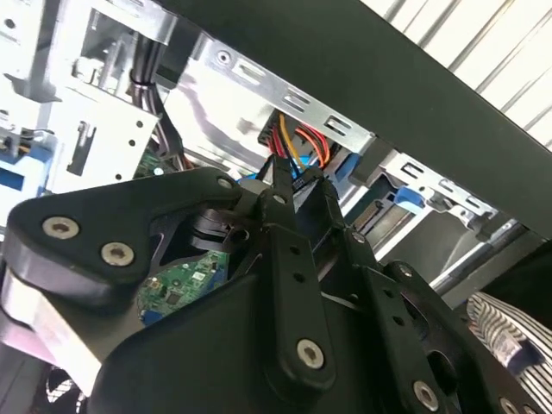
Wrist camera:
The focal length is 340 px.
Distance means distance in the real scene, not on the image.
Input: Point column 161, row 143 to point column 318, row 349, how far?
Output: ~16.6 cm
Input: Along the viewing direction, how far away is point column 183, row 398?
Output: ~5.4 cm
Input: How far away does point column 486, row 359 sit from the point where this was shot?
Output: ~8.9 cm
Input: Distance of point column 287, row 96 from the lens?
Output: ~13.7 cm
